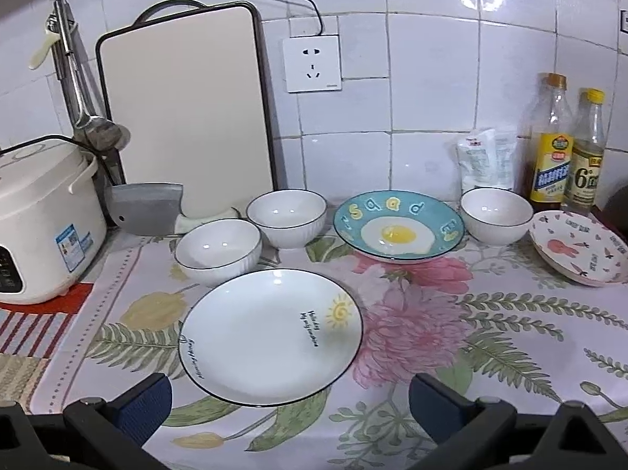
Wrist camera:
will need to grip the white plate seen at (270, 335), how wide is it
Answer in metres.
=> I'd say 0.202 m.
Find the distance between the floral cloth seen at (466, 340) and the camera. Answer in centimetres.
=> The depth is 41.4 cm.
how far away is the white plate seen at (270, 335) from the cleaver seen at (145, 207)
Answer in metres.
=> Estimated: 0.359 m.
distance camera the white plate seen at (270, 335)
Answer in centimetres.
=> 45.8 cm or so.
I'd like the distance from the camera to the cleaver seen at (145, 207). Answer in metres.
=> It's roughly 0.655 m from the lens.
